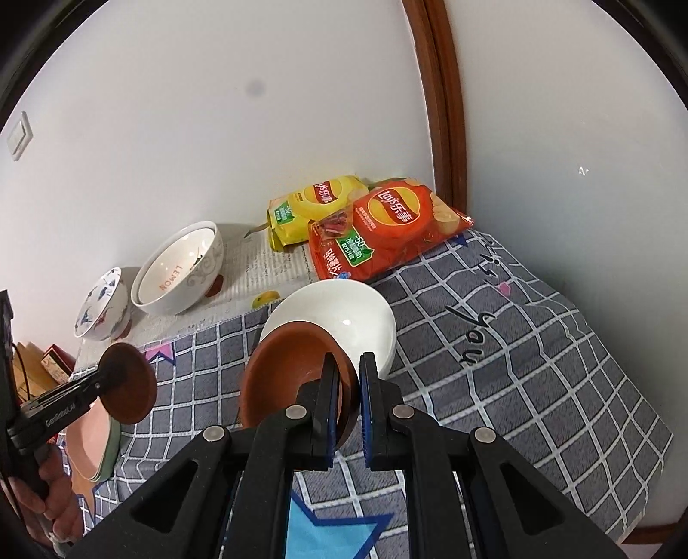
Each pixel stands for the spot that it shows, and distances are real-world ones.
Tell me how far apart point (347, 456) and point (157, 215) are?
51.8 centimetres

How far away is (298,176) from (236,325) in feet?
0.966

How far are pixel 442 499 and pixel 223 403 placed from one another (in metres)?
0.283

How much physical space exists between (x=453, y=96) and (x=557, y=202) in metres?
0.261

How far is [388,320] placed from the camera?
0.722 ft

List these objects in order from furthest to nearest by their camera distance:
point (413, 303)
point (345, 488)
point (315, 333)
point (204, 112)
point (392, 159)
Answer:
point (392, 159), point (204, 112), point (413, 303), point (345, 488), point (315, 333)

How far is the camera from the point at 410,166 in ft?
1.632

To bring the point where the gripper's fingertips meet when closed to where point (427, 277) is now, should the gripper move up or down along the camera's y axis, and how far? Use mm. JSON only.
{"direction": "up", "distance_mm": 55}

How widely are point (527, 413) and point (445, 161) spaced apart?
475mm

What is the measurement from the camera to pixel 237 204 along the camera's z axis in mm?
450

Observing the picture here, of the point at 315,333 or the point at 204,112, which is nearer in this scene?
the point at 315,333

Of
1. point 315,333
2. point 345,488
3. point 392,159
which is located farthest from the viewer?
point 392,159

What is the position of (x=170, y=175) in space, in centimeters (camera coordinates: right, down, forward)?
(-32.4, -21.3, 36.6)

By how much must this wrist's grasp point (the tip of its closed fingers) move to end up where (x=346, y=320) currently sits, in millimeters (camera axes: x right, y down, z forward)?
(-3, -9, 130)

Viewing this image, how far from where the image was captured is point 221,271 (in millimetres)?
425

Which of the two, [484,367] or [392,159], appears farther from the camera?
[392,159]

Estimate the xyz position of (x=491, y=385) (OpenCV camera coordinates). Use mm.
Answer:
(130, 84, 206)

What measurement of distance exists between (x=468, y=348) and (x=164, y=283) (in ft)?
1.657

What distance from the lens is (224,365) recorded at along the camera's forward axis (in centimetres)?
29.1

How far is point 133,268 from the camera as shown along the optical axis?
0.449 metres

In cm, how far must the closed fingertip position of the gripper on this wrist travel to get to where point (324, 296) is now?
13.9

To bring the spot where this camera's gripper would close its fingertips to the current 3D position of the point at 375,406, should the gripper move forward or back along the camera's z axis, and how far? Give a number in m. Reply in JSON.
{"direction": "back", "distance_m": 0.048}

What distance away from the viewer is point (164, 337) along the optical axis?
13.22 inches

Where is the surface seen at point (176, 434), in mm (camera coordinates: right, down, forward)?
(-211, 172, 238)

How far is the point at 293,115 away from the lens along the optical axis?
37.0cm

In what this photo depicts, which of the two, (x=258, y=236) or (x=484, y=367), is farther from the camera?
(x=258, y=236)

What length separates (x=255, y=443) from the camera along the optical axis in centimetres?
6.1
